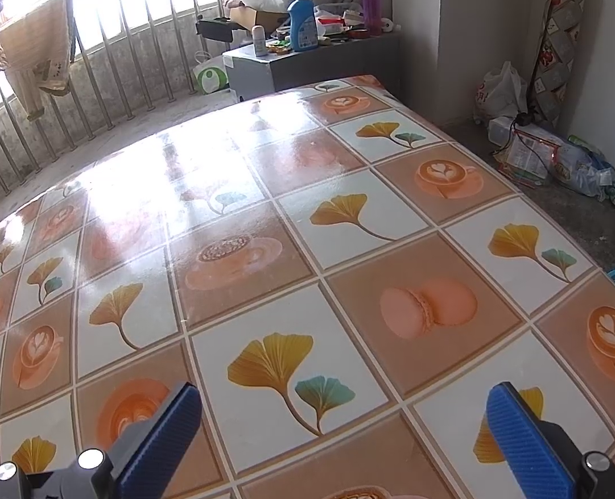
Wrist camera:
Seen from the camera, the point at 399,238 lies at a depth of 24.6 cm.
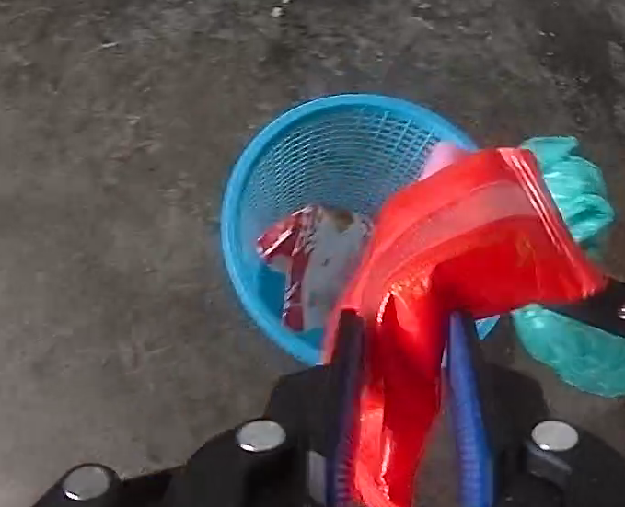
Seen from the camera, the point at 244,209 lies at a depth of 47.5 cm.
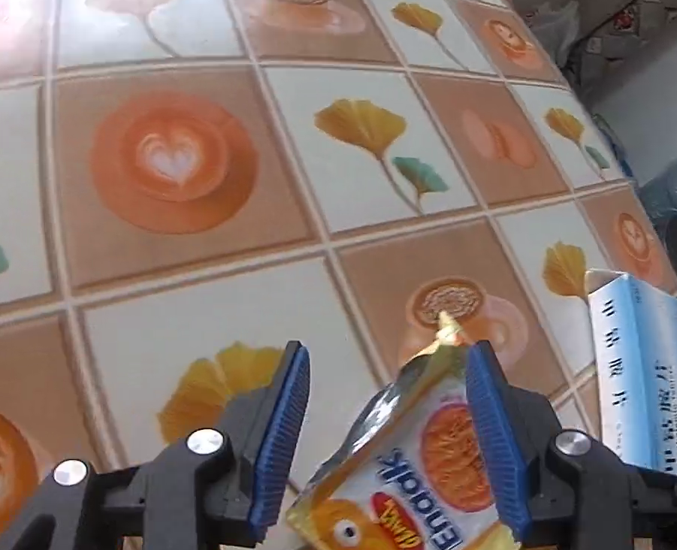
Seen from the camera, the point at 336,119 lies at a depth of 21.1 cm.
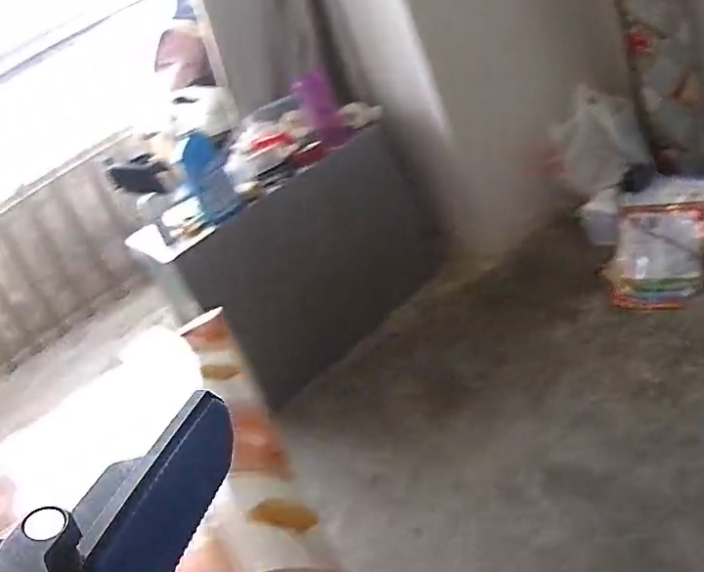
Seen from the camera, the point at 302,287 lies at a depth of 126.2 cm.
